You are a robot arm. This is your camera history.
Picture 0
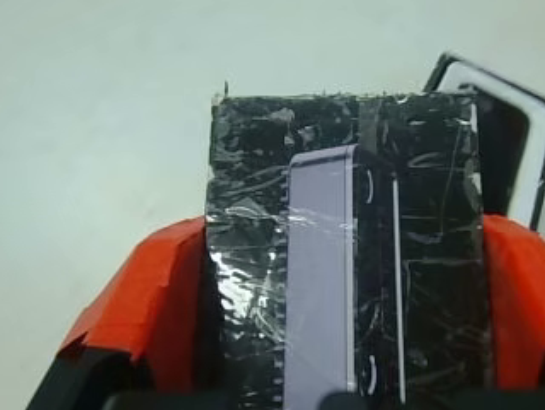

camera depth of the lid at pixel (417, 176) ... 110 millimetres
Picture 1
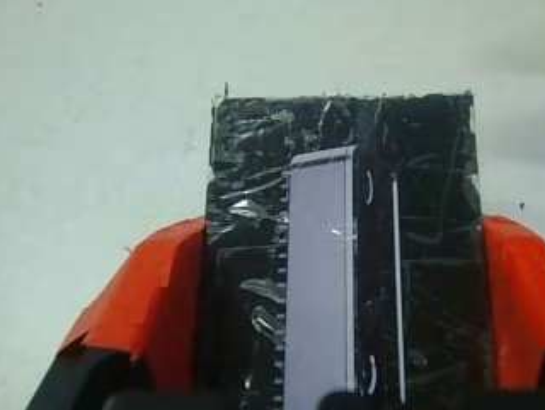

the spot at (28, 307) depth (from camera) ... 159 millimetres
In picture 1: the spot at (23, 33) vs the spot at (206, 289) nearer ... the spot at (206, 289)
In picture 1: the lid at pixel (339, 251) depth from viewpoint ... 106 millimetres
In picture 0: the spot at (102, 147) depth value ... 161 millimetres
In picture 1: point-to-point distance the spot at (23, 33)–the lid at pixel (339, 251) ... 190 millimetres
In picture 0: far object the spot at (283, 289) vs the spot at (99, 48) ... the spot at (99, 48)
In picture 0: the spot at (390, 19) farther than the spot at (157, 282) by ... 136 millimetres
